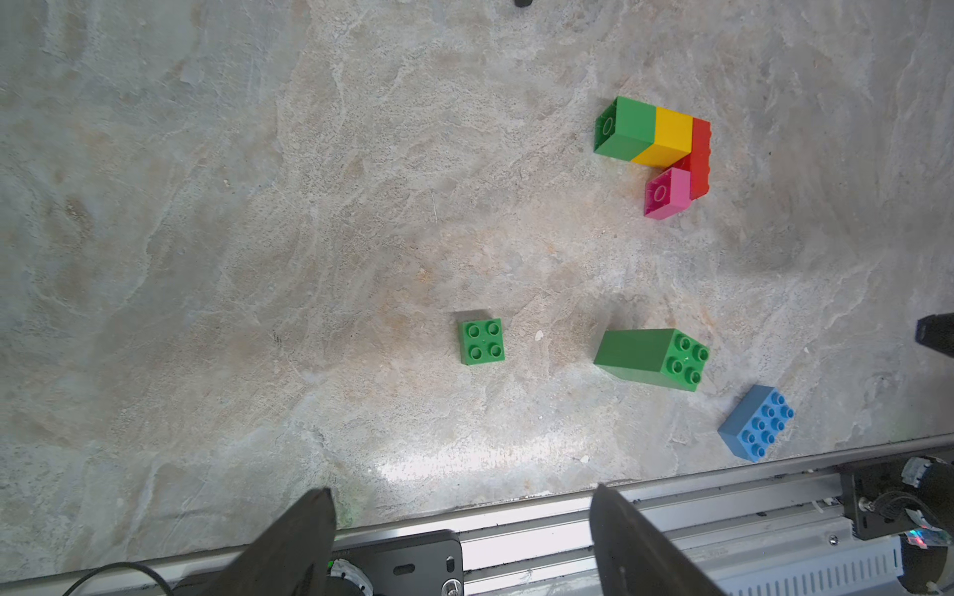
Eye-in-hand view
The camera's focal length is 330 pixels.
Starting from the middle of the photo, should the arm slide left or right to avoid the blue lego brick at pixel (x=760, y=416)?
Left

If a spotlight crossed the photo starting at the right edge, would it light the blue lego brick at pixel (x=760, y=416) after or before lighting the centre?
Before

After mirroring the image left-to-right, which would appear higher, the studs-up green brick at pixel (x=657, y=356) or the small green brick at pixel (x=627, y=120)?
The small green brick

